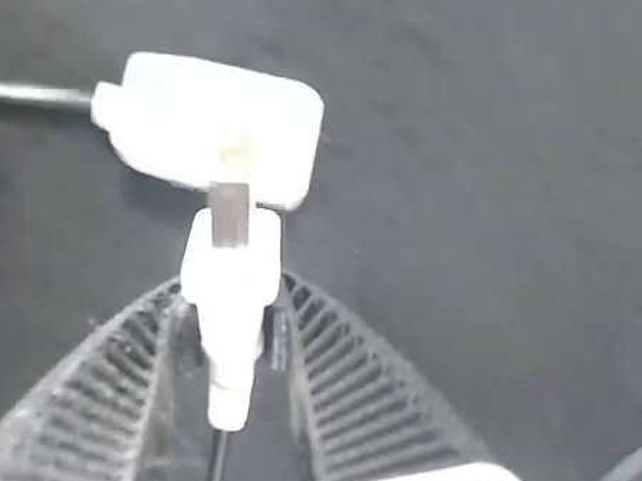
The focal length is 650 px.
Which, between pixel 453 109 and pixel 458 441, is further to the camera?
pixel 453 109

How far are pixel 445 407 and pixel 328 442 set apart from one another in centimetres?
1.8

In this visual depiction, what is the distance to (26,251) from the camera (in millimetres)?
168

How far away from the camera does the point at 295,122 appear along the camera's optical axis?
166mm

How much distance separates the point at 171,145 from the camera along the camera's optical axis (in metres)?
0.162

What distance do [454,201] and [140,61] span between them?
9.8cm

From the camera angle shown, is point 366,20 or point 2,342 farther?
point 366,20

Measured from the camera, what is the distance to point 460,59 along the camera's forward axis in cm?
20.3

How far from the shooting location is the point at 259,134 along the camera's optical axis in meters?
0.165

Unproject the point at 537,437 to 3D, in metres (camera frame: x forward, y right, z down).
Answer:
(0.192, 0.061, 0.055)

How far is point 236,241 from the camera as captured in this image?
0.379 ft

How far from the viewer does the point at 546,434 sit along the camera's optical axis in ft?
0.634

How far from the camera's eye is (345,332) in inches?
4.34

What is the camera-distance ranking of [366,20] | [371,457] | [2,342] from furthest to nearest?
[366,20] > [2,342] > [371,457]

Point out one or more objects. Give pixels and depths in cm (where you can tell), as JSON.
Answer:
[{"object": "white outlet block", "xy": [210, 128]}, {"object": "white two-prong plug", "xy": [231, 279], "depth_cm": 11.8}]

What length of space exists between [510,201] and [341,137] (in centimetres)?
5.5

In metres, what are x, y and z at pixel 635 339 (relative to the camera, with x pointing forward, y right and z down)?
(0.204, 0.093, 0.029)

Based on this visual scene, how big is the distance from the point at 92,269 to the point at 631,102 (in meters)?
0.173
